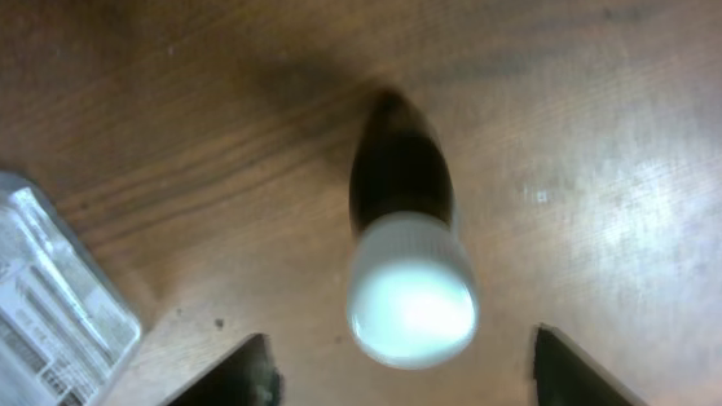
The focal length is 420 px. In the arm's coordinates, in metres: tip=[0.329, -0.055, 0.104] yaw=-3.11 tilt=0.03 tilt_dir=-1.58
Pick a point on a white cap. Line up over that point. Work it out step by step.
White cap: at (412, 296)
Spot straight below the gripper: (383, 353)
Error right in the picture ≈ 0.006 m
Error up in the picture ≈ 0.017 m
Picture right, in the arm's axes = (cos(yaw), sin(yaw)) = (cos(-3.11), sin(-3.11)) = (-1.000, -0.032)
Picture up, in the arm's axes = (-sin(yaw), cos(yaw)) = (0.032, -1.000)
Move = error right × picture right + error up × picture up = 0.006 × (-1.000, -0.032) + 0.017 × (0.032, -1.000) = (-0.005, -0.017) m
Goal = tip + move = (0.329, -0.055) + (-0.005, -0.017) = (0.324, -0.072) m
Distance to move = √((-0.005)² + (-0.017)²) = 0.018 m
Lined up before the move (within 0.02 m)? 0.018 < 0.02, so yes
